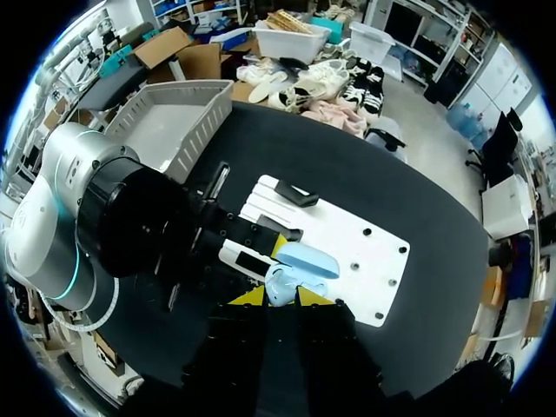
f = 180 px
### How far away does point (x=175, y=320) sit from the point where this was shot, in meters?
0.247 m

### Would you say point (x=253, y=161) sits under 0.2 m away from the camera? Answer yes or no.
No

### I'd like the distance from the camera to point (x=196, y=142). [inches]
11.7 in

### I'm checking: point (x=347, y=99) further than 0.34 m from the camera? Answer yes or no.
Yes

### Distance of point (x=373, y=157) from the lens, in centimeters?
33.2 cm

